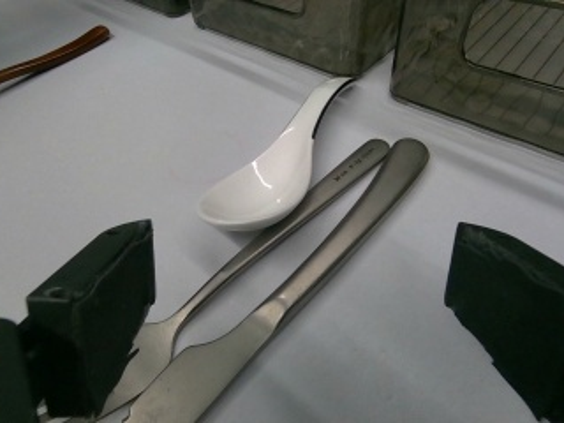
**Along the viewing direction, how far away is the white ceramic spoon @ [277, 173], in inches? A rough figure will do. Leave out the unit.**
7

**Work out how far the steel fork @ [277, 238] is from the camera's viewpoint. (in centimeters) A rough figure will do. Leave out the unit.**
16

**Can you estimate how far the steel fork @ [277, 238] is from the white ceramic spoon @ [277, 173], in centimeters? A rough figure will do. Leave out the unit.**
4

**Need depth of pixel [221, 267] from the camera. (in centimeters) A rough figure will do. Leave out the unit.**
15

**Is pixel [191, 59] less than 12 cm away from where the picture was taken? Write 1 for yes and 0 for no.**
0

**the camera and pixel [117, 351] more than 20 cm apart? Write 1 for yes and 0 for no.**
0

